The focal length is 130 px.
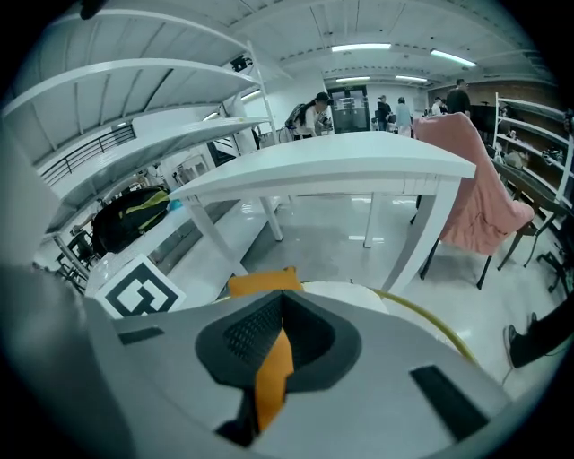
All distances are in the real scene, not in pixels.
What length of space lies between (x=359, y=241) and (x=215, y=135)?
5.188 feet

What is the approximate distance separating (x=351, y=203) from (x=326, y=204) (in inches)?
10.86

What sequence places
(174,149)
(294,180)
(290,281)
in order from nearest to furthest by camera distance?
(294,180), (290,281), (174,149)

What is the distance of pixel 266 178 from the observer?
0.245 metres

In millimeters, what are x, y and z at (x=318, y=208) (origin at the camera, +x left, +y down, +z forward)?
(-361, -199, 1456)

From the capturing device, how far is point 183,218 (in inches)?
21.24

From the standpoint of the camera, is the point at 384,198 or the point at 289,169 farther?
the point at 384,198

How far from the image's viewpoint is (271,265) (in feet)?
3.249

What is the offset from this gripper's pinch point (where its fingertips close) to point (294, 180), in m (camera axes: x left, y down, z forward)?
(-0.024, -0.143, 0.151)

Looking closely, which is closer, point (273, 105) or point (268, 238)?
point (268, 238)

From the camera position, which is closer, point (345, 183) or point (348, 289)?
point (345, 183)

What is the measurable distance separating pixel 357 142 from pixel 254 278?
422 mm

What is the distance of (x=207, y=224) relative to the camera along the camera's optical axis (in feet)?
1.711

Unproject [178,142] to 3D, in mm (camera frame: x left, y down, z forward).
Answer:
(655, -518, 621)

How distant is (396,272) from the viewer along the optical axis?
1.117ft

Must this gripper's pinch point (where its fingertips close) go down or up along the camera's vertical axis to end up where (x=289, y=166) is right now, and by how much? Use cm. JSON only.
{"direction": "up", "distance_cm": 15.4}

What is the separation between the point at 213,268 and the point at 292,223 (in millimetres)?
815

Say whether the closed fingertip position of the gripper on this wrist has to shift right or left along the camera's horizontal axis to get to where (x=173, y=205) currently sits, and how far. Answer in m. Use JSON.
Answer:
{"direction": "left", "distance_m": 0.592}

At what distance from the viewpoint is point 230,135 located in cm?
149.0

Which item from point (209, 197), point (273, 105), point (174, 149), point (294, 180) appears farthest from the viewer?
point (273, 105)

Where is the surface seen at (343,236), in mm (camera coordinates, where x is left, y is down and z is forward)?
(-472, 79, 1051)

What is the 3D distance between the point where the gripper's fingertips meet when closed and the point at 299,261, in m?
0.889

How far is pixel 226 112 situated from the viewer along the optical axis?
1286 mm

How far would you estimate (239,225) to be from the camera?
49.15 inches

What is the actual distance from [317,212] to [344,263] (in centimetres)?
66.9

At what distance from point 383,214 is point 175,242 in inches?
78.22

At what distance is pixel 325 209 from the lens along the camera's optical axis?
4.630 feet
